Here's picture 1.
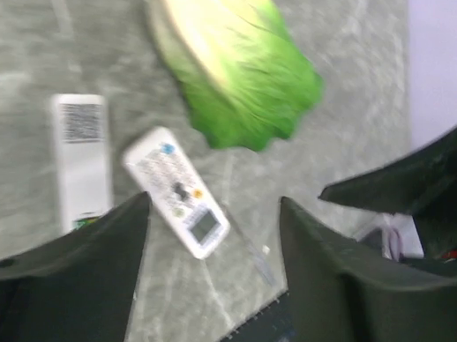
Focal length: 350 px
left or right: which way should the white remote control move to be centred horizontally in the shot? right
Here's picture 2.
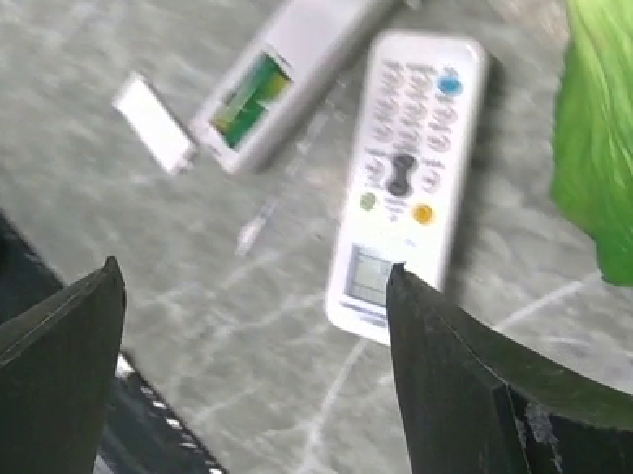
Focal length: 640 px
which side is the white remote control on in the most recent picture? right
